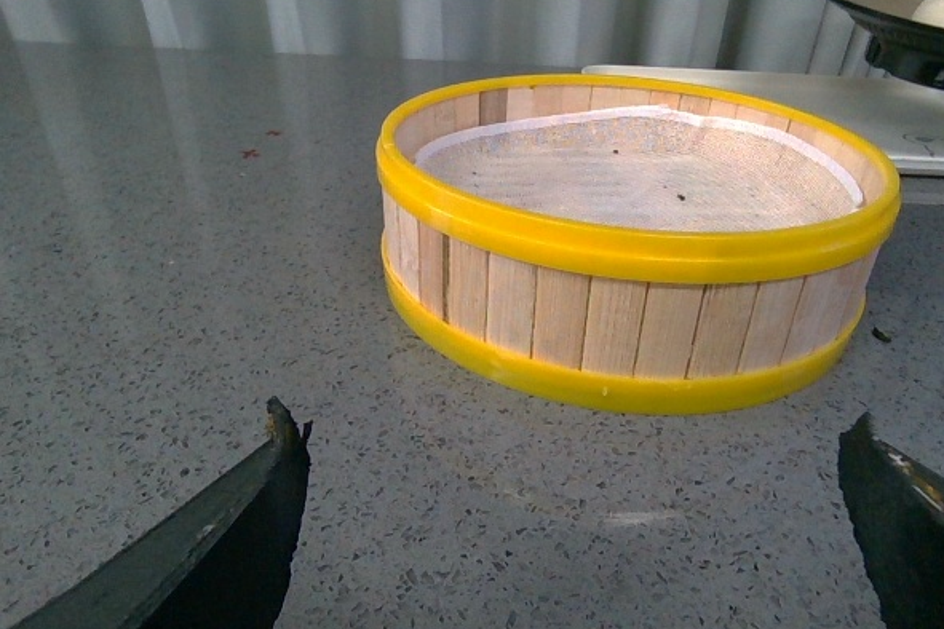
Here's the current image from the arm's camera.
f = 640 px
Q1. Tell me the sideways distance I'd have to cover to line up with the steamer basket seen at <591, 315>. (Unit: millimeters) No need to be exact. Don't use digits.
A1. Seventeen millimetres right

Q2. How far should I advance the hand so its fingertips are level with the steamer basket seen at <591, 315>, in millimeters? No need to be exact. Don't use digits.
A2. One hundred two millimetres

